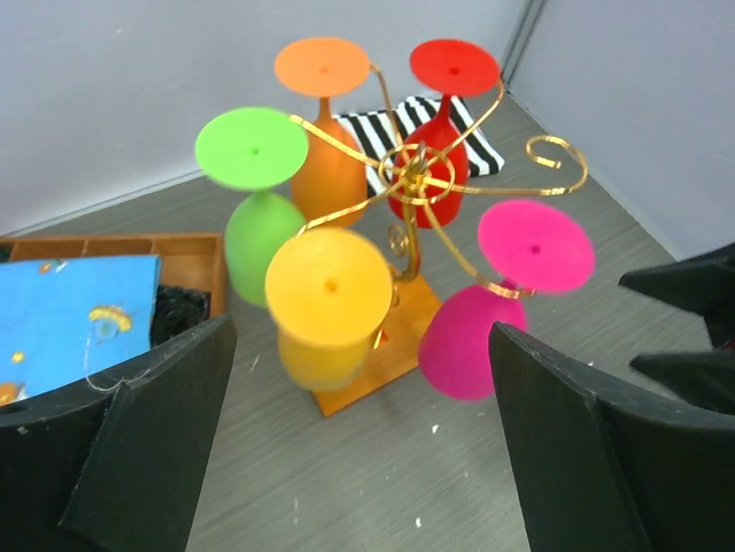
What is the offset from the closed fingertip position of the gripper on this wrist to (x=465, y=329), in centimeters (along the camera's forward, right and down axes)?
(19.2, 7.6, 2.2)

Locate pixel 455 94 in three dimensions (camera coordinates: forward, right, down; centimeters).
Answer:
(34.9, 6.8, -14.2)

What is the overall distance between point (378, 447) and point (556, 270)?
35.0 centimetres

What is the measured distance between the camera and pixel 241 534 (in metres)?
0.478

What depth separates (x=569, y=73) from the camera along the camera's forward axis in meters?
0.829

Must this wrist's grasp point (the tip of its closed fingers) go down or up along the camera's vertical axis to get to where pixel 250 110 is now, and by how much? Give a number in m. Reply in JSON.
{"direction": "up", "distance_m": 0.136}

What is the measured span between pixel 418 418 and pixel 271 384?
18.8 cm

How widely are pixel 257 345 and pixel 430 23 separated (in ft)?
1.966

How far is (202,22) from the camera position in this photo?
0.562 meters

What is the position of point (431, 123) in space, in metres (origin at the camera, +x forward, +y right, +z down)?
(0.418, 0.059, -0.143)

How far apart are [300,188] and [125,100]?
1.087 feet

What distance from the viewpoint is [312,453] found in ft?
1.729

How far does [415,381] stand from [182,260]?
0.364 m

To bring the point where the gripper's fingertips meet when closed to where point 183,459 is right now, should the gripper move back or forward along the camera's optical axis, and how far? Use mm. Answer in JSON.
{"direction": "back", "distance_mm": 42}

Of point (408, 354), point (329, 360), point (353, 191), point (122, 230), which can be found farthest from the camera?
point (122, 230)

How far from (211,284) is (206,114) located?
0.852 feet

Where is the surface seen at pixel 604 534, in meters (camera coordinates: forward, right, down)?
(0.080, 0.043, 0.046)

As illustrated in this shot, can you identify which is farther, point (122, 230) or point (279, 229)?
point (122, 230)

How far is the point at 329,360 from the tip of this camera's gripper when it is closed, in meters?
0.191

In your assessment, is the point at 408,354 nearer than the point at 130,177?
Yes

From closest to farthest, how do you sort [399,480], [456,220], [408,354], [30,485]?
[30,485]
[399,480]
[408,354]
[456,220]

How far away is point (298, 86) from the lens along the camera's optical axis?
0.338 m

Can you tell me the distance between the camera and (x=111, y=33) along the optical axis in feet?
1.702

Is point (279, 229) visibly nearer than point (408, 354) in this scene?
Yes

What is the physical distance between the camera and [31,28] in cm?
47.6

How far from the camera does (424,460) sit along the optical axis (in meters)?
0.537

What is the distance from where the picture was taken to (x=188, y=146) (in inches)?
27.37
